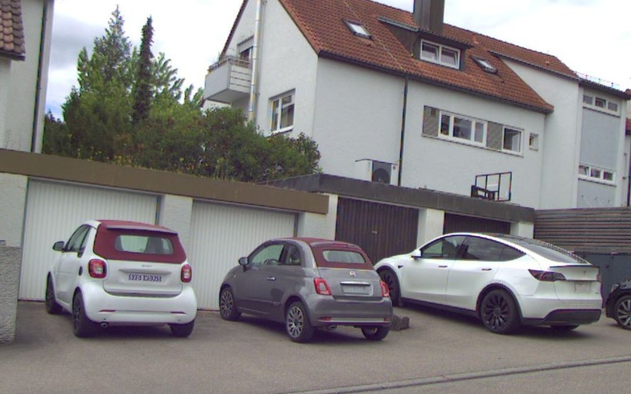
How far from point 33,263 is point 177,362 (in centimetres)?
495

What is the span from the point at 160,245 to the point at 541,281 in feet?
20.1

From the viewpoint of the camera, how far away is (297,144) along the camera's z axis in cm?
2150

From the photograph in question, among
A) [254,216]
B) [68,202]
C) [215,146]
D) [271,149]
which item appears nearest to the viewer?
[68,202]

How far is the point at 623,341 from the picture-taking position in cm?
1116

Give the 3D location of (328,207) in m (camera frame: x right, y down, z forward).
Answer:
(0.27, 0.22, 15.05)

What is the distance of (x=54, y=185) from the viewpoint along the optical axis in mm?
11899

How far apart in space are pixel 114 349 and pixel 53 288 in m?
2.13

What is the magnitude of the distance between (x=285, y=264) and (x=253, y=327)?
116cm

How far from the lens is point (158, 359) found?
800 centimetres

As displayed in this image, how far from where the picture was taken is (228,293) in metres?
11.8

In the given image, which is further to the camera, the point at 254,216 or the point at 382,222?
the point at 382,222

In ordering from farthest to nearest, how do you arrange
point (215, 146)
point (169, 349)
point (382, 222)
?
point (215, 146) → point (382, 222) → point (169, 349)

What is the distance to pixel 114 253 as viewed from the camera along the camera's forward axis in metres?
9.06

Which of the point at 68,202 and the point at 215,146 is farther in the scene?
the point at 215,146

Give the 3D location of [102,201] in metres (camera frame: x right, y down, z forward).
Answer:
(-3.88, 0.08, 12.30)

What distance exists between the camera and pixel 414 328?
11.7m

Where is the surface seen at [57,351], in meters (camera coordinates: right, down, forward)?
(-3.09, 1.77, 7.98)

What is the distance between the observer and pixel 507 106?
26.6 m

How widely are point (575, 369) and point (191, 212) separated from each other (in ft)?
24.2

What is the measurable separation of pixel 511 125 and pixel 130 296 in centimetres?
2102

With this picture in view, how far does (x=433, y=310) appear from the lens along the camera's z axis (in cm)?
1344

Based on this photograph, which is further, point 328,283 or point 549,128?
point 549,128
